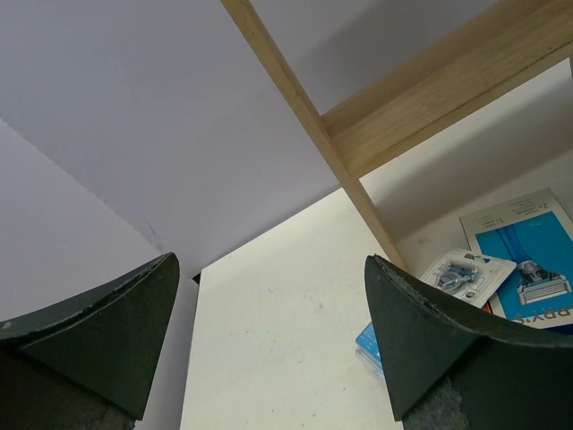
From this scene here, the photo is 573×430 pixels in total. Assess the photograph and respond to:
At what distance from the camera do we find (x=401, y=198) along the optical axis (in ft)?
2.123

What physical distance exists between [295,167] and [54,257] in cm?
47.2

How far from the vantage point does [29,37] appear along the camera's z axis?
0.566 m

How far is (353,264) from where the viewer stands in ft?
1.979

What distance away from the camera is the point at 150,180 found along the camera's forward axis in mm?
730

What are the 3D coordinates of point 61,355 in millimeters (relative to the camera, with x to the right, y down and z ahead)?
(-46, 28, 72)

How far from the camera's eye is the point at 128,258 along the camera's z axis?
73.1 cm

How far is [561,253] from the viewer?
0.387m

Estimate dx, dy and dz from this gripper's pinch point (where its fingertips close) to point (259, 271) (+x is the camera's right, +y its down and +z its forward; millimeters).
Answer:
(-48, 93, 591)

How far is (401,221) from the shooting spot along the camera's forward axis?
0.607 m

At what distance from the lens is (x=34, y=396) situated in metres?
0.065

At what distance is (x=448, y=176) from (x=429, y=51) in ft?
0.713

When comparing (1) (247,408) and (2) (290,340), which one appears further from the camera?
(2) (290,340)

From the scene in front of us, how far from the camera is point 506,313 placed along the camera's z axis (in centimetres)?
37.6

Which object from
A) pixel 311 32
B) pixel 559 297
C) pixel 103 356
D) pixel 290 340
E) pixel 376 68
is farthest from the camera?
pixel 376 68

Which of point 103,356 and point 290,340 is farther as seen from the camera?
point 290,340

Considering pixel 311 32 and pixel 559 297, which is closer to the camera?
pixel 559 297

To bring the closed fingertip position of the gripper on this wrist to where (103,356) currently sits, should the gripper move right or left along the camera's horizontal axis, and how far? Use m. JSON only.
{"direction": "left", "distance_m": 0.041}

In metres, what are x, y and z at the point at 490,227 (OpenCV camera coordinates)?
(0.272, 0.012, 0.462)

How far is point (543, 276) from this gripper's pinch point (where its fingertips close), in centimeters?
37.3

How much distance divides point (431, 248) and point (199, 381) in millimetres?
453

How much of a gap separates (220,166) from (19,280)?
1.287 feet

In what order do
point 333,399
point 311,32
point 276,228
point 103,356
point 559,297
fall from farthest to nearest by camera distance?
point 276,228
point 311,32
point 333,399
point 559,297
point 103,356

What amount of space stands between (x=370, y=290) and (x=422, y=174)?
578mm

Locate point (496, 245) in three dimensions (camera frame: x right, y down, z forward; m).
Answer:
(0.267, 0.033, 0.439)

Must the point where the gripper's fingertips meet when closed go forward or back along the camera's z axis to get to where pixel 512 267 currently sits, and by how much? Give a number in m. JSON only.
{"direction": "forward", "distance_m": 0.241}

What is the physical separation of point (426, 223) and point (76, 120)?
0.650 m
